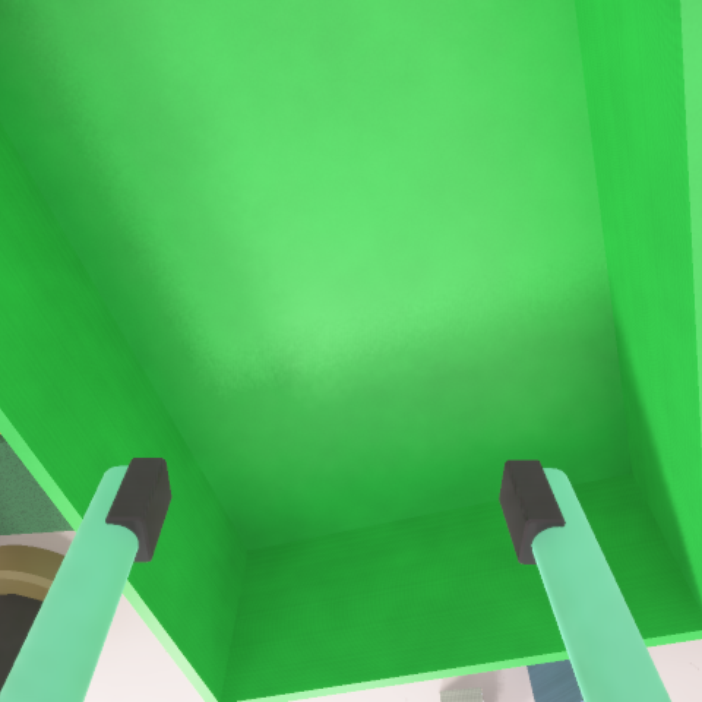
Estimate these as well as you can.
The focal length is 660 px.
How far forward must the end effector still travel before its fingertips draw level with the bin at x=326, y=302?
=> The bin at x=326, y=302 is 13.4 cm ahead.
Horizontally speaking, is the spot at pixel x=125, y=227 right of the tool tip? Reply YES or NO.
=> NO.
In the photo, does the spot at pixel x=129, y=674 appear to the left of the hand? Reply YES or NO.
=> YES.
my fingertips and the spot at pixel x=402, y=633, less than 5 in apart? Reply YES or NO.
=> NO.
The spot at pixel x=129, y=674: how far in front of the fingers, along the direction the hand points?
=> Approx. 15.7 cm.
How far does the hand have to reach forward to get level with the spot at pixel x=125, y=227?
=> Still 13.5 cm.
